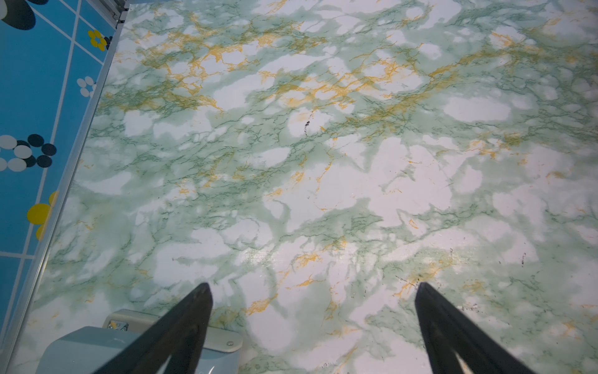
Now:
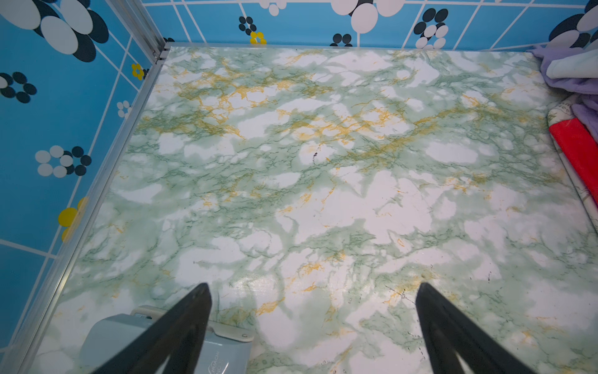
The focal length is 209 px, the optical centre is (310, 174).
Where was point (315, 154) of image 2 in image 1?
[307, 123]
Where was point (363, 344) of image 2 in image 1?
[370, 344]
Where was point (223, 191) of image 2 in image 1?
[200, 175]
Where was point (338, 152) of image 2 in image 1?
[335, 118]
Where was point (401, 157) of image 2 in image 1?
[413, 120]
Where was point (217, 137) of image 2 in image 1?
[190, 112]
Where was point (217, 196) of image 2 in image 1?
[194, 182]
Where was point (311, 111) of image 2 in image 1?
[300, 70]
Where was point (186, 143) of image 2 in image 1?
[155, 121]
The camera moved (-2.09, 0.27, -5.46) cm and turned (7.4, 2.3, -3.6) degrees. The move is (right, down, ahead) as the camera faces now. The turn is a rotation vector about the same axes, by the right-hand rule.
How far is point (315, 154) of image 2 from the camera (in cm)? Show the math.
Same point in image 1: (307, 123)
Lens distortion: small
With the camera's turn undone = (307, 123) rotated by (-7.4, -2.3, 3.6) degrees = (301, 150)
Disparity in x = 301 - 315 = -14 px
Pixels from centre = 301 - 310 = -9 px
Depth = (focal length × move right - pixels from centre × move ahead) / disparity = (209 × (-2.09) - (-9) × (-5.46)) / (-14) = (-436.81 - 49.14) / (-14) = -485.95 / (-14) = 34.7 cm
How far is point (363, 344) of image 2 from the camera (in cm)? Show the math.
Same point in image 1: (370, 344)
Lens distortion: small, but non-square pixels can throw off triangulation
Estimated depth ≈ 24.4 cm
